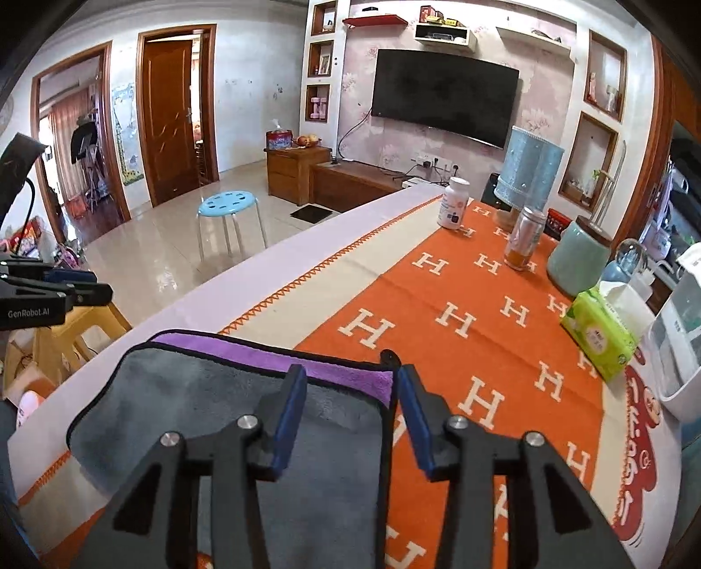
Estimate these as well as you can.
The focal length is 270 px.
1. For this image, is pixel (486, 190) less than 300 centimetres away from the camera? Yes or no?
Yes.
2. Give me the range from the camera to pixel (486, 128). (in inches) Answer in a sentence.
In this image, the depth of pixel (486, 128) is roughly 54.2 inches.
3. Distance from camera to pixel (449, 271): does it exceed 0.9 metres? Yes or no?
No.
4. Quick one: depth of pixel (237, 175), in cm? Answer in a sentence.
Pixel (237, 175) is at a depth of 287.8 centimetres.
